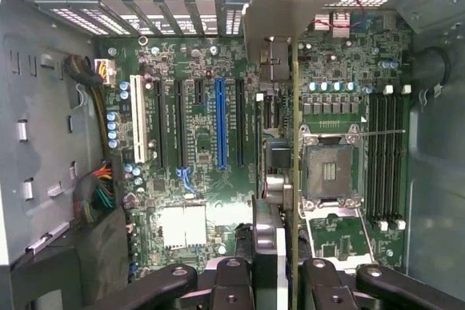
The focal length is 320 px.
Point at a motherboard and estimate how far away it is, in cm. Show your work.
Position in the image: (185, 112)
Opposite edges: (112, 153), (406, 141)
Apparent span = √((406 - 112)² + (153 - 141)²) = 294 px
Real span ≈ 31.5 cm
Depth = focal length × real span / apparent span = 320 × 31.5 / 294 = 34.3 cm
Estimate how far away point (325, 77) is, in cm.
33.3
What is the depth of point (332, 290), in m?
0.088
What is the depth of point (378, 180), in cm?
34.8
